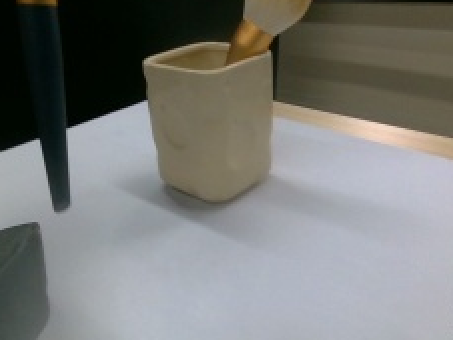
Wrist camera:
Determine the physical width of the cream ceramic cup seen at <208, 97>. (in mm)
97 mm
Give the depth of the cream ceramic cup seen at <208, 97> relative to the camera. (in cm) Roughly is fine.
30 cm
